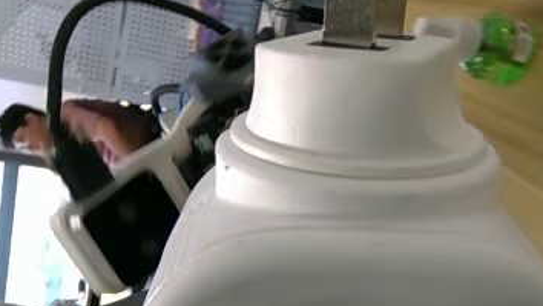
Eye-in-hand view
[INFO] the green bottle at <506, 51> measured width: 3 cm
